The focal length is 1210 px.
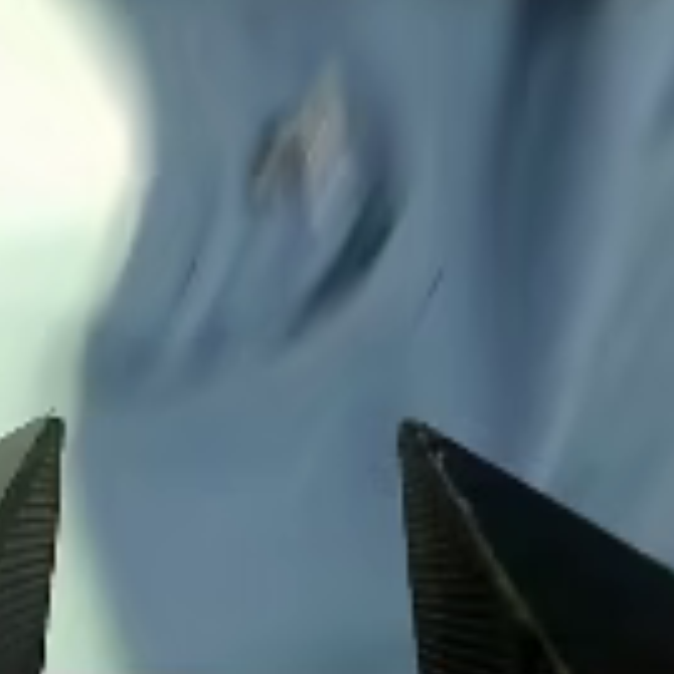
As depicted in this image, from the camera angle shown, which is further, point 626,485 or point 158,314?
point 626,485

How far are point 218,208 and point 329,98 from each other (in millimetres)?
43

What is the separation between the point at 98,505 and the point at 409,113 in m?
0.150

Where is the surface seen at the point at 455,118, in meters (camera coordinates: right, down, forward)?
(0.034, -0.063, 0.346)

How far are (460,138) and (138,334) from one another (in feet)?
0.355

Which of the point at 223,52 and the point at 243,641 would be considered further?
the point at 243,641

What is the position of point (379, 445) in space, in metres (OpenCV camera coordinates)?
(0.013, 0.034, 0.388)

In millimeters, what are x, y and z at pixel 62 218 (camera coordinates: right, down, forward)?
(-74, -32, 320)

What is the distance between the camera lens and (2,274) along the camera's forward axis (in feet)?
1.056

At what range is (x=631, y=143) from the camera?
368 millimetres

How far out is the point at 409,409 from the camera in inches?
15.18

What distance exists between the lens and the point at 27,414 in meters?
0.343

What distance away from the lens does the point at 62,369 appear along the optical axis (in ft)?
1.116

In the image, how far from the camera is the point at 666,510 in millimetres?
440

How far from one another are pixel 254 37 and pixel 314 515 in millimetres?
159

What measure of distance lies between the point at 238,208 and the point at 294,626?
154 millimetres

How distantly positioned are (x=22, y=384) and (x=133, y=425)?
0.037 meters

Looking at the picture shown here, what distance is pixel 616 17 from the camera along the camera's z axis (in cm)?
34.8

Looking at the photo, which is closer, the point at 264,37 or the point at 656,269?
the point at 264,37

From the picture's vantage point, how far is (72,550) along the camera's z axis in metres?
0.370

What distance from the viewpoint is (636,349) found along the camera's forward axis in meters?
0.404
